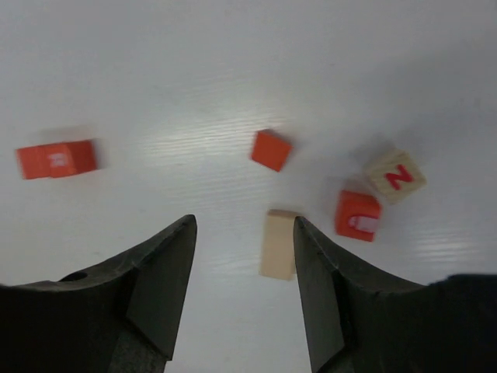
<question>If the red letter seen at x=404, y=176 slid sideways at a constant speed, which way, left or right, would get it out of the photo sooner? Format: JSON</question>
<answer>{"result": "right"}</answer>
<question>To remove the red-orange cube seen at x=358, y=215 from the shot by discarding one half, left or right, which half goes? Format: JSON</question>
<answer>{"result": "right"}</answer>
